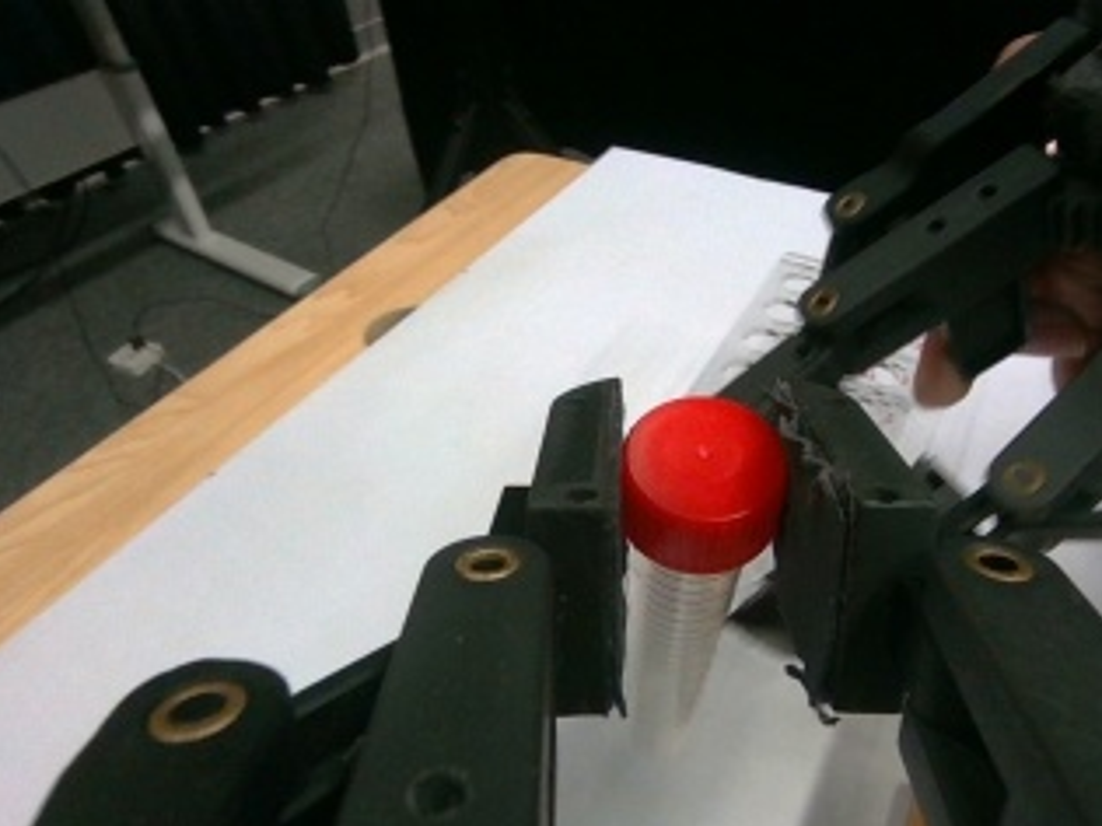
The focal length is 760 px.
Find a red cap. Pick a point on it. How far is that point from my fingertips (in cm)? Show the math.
Where the fingertips would meet: at (691, 471), depth ≈ 11.4 cm
Red cap: at (704, 460), depth ≈ 8.9 cm
Forward = object depth − fingertip depth = 8.9 − 11.4 = -2.5 cm
Right of the fingertips ≈ 0.0 cm
Down from the fingertips ≈ -0.3 cm
Distance = √(forward² + right² + down²) = √((-2.5)² + 0.0² + (-0.3)²) = 2.5 cm
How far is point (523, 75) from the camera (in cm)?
138.9
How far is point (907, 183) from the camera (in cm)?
15.2
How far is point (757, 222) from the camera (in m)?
0.53
